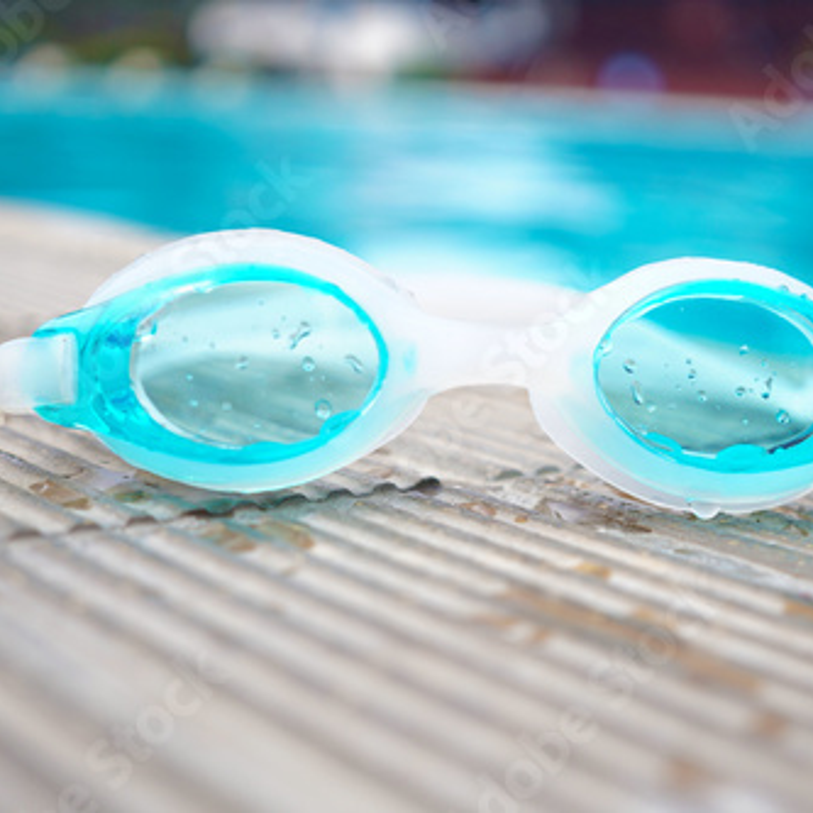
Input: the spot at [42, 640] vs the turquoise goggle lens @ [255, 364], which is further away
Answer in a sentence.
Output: The turquoise goggle lens @ [255, 364] is the farther one.
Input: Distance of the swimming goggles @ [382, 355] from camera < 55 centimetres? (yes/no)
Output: Yes.
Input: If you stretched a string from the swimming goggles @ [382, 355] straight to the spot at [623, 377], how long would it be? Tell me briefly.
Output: Around 4 centimetres, point to point.
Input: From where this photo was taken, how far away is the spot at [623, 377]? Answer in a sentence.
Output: It's roughly 25 centimetres from the lens.
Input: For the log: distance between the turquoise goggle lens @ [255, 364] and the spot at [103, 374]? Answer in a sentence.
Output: It's about 2 centimetres.
